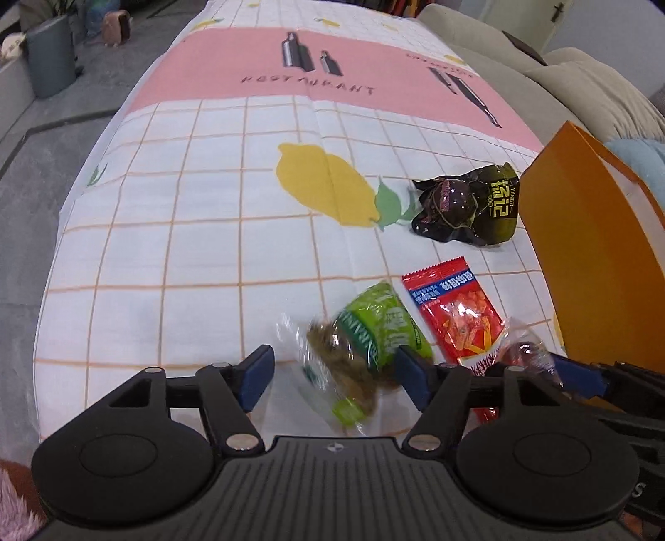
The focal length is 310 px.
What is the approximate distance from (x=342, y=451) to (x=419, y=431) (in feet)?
0.063

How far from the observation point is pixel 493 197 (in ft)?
0.726

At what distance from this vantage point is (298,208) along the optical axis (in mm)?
217

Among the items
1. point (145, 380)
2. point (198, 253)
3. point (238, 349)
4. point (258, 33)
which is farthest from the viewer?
point (258, 33)

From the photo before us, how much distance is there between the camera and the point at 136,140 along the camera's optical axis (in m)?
0.222

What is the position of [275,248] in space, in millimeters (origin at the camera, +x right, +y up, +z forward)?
(-38, 19, 198)

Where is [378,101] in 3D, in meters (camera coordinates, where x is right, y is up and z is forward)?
(0.055, 0.214, 0.331)

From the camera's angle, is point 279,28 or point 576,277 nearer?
point 576,277

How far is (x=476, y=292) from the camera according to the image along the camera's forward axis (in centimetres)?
20.9

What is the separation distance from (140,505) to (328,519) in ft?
0.110

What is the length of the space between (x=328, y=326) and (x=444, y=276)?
0.345 feet

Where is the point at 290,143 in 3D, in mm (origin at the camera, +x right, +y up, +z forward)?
(-38, 117, 250)

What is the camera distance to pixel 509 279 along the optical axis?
0.236 m

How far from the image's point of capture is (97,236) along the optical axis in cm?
17.1

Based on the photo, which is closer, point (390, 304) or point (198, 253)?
point (390, 304)

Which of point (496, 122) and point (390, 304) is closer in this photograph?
point (390, 304)

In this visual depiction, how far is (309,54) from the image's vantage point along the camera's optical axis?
1.207ft

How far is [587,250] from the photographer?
0.201 meters

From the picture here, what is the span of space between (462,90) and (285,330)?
51.4 cm

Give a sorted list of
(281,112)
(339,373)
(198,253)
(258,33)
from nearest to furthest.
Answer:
(339,373) → (198,253) → (281,112) → (258,33)

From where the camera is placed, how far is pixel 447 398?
0.257ft

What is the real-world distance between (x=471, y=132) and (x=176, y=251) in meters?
0.375

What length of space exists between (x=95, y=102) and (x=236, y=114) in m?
1.165
